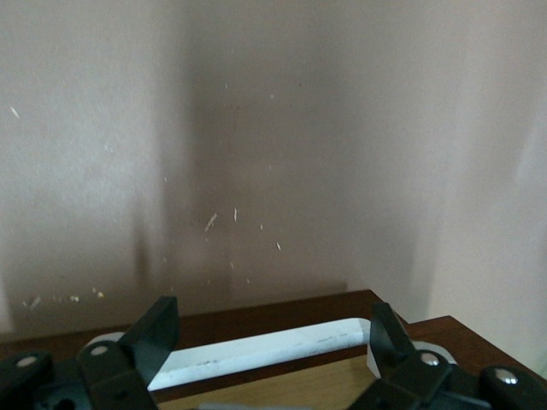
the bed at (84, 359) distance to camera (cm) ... bed not found
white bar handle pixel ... (265, 346)
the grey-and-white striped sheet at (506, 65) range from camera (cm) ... no grey-and-white striped sheet in view
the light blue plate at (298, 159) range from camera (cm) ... not in frame
